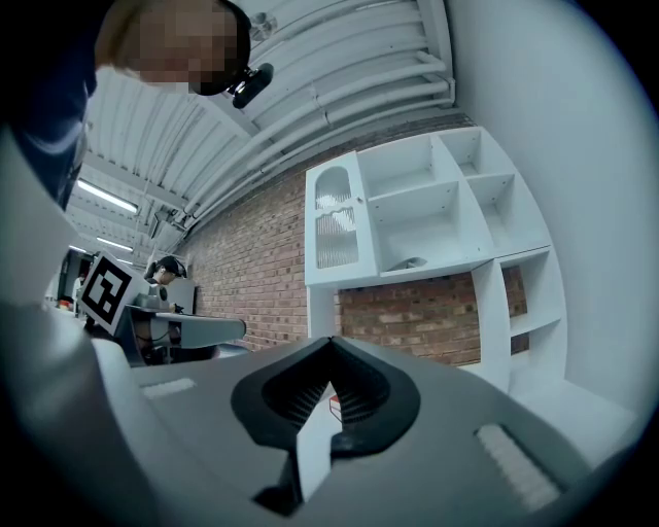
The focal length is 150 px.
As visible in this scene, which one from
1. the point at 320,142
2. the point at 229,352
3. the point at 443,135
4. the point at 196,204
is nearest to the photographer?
the point at 443,135

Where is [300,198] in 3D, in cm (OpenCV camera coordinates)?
(-26.4, -53.1, 125.3)

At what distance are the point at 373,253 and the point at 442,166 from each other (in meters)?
0.572

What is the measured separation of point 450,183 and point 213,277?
2.282 metres

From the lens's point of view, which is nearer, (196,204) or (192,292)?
(192,292)

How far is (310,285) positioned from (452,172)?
774 mm

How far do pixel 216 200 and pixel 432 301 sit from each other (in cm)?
255.8

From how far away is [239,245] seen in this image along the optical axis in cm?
150.0

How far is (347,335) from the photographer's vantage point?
822mm

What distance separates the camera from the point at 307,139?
1217mm

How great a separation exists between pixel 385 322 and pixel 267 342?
2.857 feet

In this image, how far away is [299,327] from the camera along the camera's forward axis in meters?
0.966

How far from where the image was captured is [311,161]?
1337 millimetres

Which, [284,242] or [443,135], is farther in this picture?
[284,242]

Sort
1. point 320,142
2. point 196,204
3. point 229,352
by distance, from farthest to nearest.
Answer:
point 196,204
point 320,142
point 229,352

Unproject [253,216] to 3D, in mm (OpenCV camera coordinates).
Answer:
(-813, -463, 1504)

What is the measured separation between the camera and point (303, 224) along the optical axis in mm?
1160

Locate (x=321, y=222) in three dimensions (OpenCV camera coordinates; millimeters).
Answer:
(-43, -170, 683)

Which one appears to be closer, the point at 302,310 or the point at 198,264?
the point at 302,310

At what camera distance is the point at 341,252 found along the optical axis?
60.5 cm

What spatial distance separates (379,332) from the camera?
754 mm

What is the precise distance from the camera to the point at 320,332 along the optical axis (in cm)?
65.1

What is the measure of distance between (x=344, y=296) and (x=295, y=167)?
1353mm
